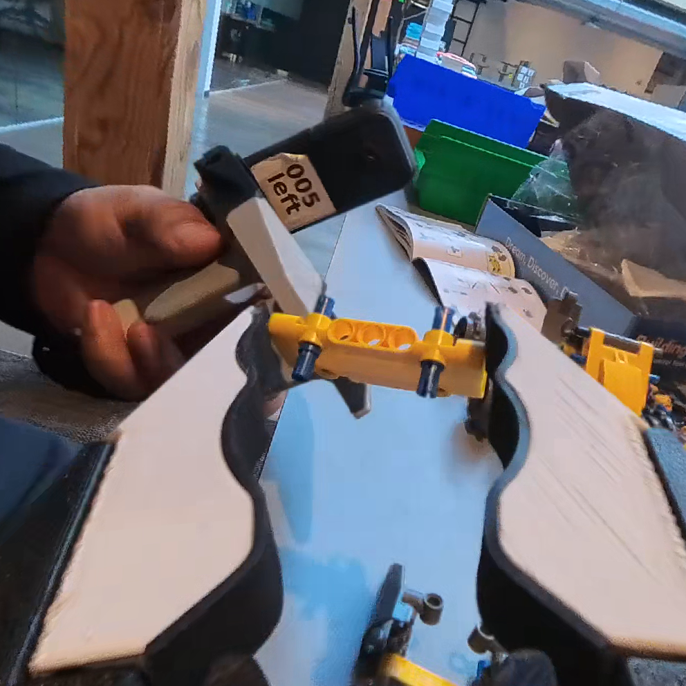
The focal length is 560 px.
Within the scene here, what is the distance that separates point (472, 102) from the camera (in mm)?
1031

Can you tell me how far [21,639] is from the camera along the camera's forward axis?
64 millimetres

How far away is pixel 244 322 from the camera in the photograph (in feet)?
0.412

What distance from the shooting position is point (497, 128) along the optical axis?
1.045 m

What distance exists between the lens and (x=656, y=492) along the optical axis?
77 millimetres

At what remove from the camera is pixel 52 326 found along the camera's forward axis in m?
0.294

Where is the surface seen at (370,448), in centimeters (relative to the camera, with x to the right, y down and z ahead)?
(1.7, 5.7, 29.4)

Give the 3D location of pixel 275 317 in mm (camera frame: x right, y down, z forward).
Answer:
(-16, -6, 149)

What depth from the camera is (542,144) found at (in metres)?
1.274

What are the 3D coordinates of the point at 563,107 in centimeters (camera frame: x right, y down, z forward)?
(26.0, -27.1, 63.8)

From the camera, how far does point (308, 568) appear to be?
0.217 meters

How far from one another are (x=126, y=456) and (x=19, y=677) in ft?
0.111

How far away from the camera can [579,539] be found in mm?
71
